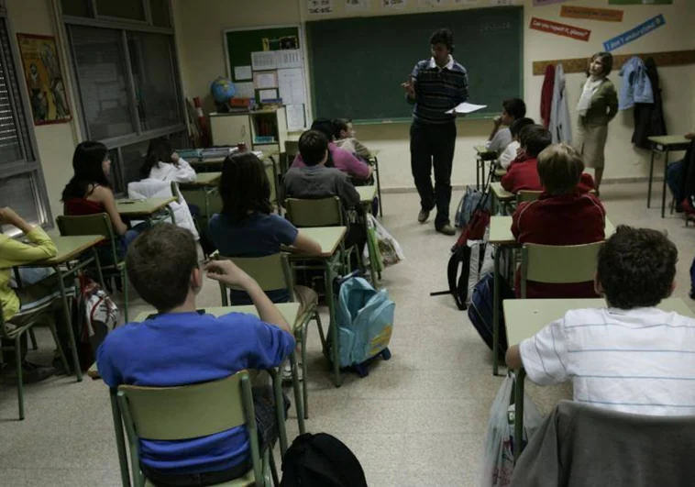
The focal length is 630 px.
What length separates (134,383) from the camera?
59.4 inches

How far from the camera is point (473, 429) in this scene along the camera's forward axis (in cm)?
259

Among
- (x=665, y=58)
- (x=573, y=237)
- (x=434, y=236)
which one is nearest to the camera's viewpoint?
(x=573, y=237)

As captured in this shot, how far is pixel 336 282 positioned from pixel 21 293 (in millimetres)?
1612

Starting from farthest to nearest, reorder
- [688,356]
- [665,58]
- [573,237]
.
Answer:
[665,58], [573,237], [688,356]

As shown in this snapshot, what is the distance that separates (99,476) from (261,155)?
4472 mm

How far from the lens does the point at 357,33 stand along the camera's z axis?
23.7 feet

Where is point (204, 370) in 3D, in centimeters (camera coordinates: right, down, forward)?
(-34, 30, 148)

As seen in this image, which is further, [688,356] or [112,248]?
[112,248]

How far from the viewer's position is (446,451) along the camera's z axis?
96.0 inches

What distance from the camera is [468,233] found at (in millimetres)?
3916

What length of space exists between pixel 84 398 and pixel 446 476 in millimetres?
1827

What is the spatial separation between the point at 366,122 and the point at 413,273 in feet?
10.9

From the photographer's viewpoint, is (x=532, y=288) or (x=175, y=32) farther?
(x=175, y=32)

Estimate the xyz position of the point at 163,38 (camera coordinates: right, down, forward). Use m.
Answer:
(-2.05, -2.28, 7.01)

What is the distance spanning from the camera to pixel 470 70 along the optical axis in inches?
281

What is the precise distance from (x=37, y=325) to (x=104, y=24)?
3358 millimetres

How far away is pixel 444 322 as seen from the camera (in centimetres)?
373

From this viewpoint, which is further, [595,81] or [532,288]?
[595,81]

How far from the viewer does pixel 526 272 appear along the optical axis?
2.61m

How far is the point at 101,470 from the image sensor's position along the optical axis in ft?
8.12

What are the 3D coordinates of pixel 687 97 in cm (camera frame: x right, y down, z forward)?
(374, -161, 694)

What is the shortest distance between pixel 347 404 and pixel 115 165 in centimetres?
388
